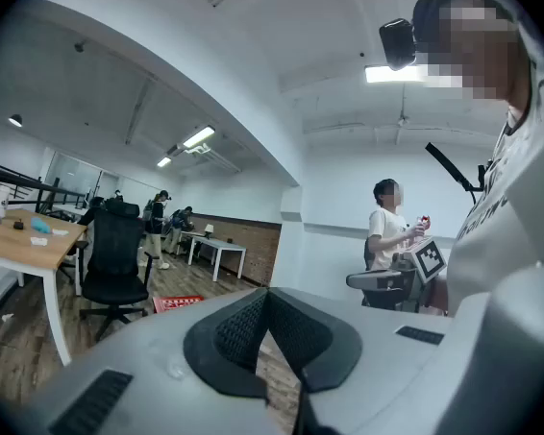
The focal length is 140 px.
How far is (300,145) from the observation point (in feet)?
8.330

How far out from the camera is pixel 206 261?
4012 millimetres

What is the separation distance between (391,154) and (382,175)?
1.524ft

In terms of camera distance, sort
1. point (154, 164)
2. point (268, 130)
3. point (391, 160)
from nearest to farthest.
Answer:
1. point (268, 130)
2. point (391, 160)
3. point (154, 164)

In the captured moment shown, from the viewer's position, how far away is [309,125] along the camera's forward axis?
8.192 feet

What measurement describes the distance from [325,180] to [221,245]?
8.061 ft

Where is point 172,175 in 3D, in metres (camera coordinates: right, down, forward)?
(-4.176, -1.795, 5.260)

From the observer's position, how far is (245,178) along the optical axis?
377.9 cm

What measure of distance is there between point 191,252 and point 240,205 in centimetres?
171.8

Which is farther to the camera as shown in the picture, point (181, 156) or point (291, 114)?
point (181, 156)

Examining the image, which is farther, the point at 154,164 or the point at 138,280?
the point at 154,164

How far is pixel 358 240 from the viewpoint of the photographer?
86.70 inches

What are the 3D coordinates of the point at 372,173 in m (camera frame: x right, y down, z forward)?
(1.708, -0.747, 2.160)

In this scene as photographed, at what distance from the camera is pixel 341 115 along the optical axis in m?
2.078

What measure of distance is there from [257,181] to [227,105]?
93.94 inches

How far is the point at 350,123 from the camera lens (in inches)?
82.80

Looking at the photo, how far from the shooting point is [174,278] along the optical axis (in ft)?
7.172

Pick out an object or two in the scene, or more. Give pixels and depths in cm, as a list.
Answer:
- box (176, 302): 75.0 cm
